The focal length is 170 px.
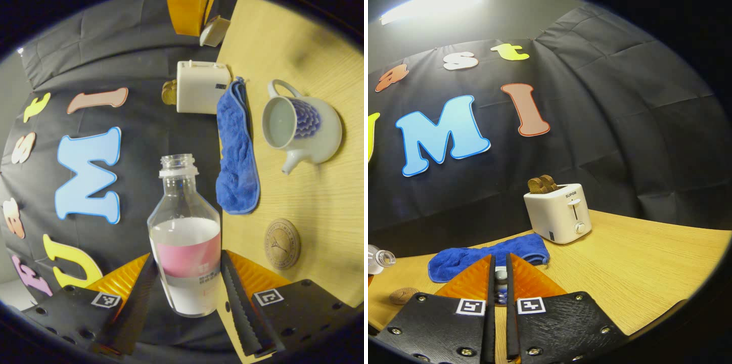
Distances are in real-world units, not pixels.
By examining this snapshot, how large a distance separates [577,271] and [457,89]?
84.8cm

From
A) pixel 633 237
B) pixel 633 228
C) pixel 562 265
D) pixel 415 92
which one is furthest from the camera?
pixel 415 92

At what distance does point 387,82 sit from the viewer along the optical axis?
377 mm

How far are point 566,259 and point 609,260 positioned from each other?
0.10 m

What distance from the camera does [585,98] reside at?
659 mm

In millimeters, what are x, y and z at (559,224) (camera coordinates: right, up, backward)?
(27, -116, -390)

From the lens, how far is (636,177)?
60.7 cm

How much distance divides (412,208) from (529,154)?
50.1 cm

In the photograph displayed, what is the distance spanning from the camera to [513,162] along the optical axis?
58.9cm

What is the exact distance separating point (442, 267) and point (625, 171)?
728mm

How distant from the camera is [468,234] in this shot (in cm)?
49.2

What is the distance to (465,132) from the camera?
0.52 metres

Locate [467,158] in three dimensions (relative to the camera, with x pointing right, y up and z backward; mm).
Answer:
(-283, 95, -512)

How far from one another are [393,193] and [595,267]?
662 millimetres

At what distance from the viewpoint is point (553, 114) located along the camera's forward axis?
70.6cm

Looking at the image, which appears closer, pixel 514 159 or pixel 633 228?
pixel 633 228

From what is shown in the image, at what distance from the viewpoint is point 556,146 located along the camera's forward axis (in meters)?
0.69

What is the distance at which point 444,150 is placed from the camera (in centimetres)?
47.5

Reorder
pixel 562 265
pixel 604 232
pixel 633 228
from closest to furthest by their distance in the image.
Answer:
pixel 562 265 → pixel 633 228 → pixel 604 232

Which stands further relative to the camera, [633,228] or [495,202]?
[495,202]

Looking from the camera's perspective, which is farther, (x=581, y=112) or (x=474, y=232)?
(x=581, y=112)

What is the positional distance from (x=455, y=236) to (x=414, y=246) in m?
0.18

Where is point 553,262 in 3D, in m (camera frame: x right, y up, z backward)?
(0.019, -0.198, -0.323)
